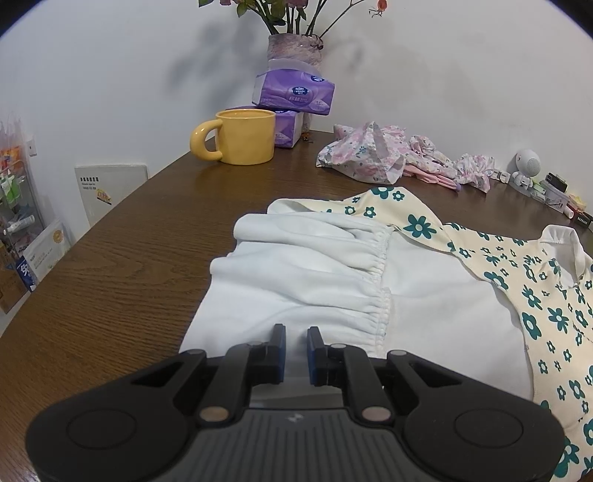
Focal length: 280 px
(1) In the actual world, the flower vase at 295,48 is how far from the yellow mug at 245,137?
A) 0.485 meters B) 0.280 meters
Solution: B
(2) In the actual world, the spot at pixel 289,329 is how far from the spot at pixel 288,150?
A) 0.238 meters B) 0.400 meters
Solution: B
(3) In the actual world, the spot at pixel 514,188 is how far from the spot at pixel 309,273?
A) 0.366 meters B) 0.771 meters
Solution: B
